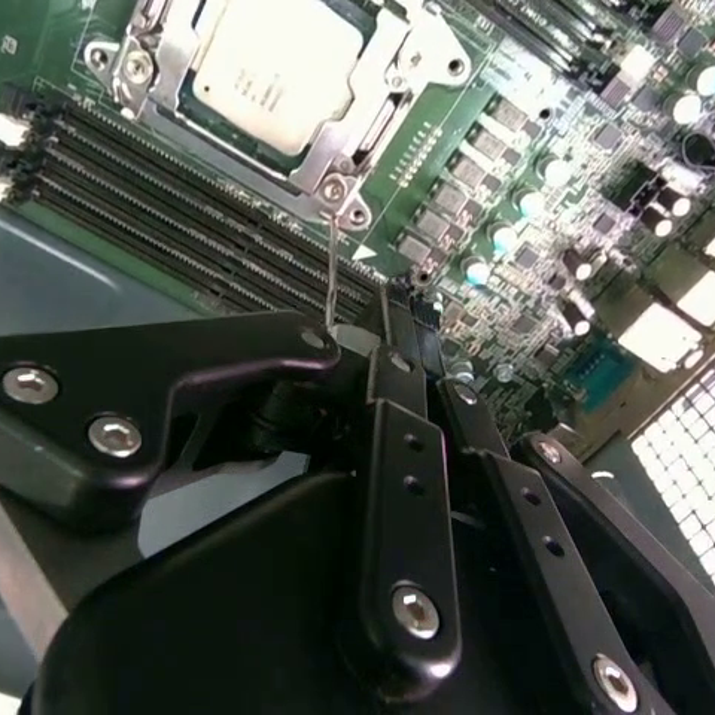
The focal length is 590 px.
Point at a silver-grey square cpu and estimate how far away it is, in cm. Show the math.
Pixel: (270, 67)
Edges: (218, 26), (346, 107)
Apparent size = √((346 − 218)² + (107 − 26)²) = 151 px
True size ≈ 4.3 cm
Depth = focal length × true size / apparent size = 590 × 4.3 / 151 = 16.8 cm
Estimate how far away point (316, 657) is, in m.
0.062
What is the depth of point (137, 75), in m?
0.177
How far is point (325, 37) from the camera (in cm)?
17.0
